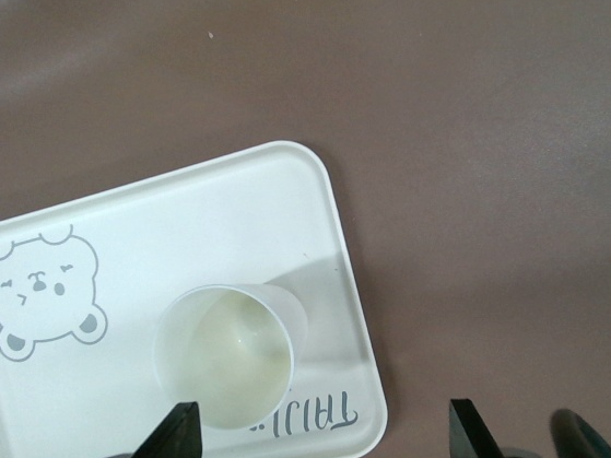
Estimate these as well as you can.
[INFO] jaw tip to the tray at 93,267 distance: 0.242 m.
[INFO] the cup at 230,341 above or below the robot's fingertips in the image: Above.
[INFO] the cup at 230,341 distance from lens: 0.305 m.
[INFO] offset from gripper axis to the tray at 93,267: 0.182 m left, then 0.031 m up.
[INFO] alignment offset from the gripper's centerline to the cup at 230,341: 0.076 m left, then 0.021 m down.
